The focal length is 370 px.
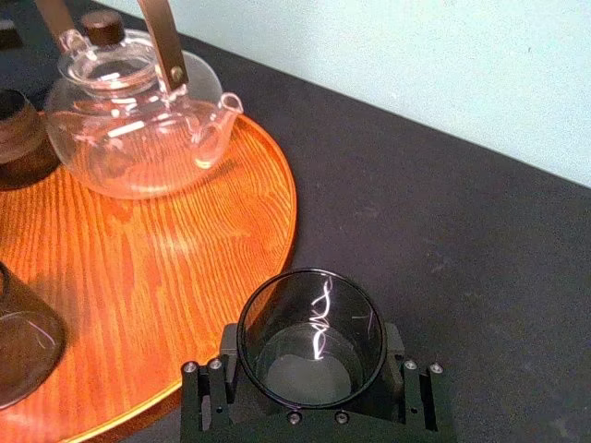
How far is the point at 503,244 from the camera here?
0.862 feet

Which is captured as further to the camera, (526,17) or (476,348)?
(526,17)

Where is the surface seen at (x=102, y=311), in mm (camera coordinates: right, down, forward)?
(-127, 55, 235)

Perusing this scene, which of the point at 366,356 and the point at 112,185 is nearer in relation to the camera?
the point at 366,356

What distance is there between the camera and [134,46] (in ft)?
0.866

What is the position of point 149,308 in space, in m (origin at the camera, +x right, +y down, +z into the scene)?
(-0.096, 0.053, 0.235)

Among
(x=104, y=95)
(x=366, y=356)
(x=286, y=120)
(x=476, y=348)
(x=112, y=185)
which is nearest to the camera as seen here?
(x=366, y=356)

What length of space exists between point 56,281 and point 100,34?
17.2 cm

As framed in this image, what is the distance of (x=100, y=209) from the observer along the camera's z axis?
29.6 centimetres

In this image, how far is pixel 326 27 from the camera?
0.374 meters

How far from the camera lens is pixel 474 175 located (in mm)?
311

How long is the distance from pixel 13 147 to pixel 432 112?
373 mm

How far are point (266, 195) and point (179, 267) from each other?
0.295 feet

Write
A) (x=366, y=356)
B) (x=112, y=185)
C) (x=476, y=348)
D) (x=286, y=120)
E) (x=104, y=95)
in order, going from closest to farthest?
(x=366, y=356) → (x=476, y=348) → (x=104, y=95) → (x=112, y=185) → (x=286, y=120)

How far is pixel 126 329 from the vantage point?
8.88 inches

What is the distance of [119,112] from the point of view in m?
0.252

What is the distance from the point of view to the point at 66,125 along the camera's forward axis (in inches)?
10.38

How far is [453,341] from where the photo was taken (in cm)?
21.7

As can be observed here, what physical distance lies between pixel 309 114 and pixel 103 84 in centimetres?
19.7

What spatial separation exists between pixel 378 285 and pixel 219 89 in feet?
0.650

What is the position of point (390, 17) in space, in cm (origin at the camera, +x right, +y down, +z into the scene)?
(8.4, -19.1, 32.7)

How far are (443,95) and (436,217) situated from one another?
0.134 meters
